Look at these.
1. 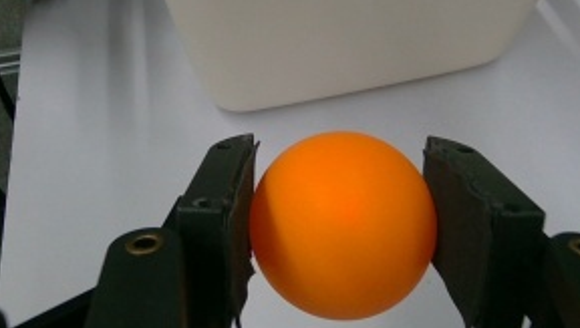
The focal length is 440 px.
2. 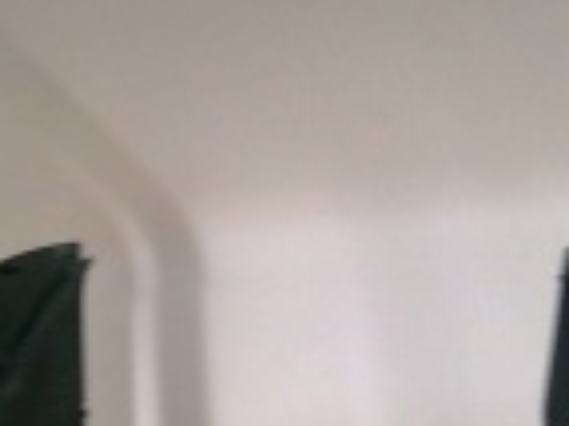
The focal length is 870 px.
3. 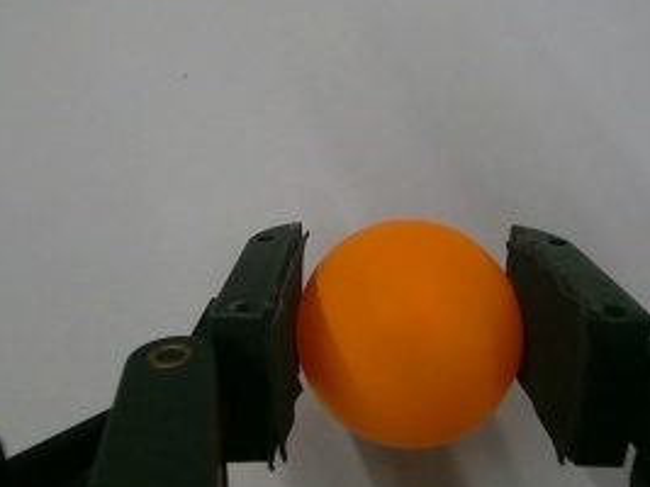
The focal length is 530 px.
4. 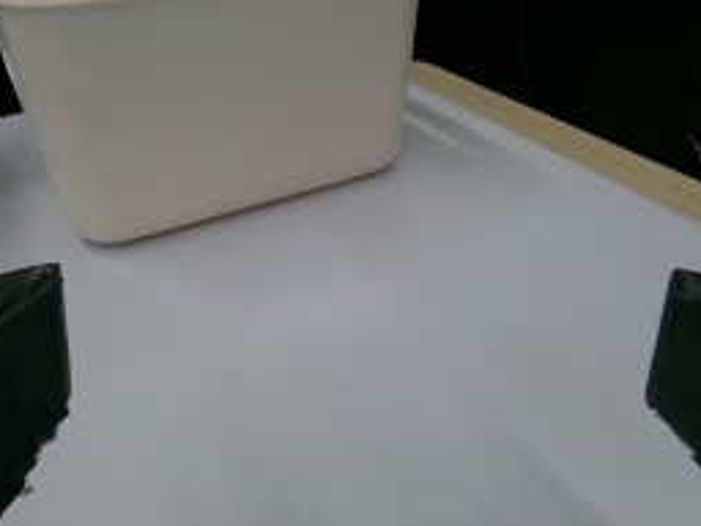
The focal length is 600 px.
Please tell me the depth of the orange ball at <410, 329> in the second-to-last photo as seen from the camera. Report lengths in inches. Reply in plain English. The depth is 3.1 inches.
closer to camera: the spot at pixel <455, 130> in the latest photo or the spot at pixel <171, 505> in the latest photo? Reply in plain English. Going with the spot at pixel <171, 505> in the latest photo.
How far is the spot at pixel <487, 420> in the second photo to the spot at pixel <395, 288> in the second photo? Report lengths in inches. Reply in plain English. ~2.0 inches
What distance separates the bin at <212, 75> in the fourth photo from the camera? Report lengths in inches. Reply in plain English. 12.7 inches from the camera.
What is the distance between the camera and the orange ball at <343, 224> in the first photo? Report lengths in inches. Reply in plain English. 2.7 inches.
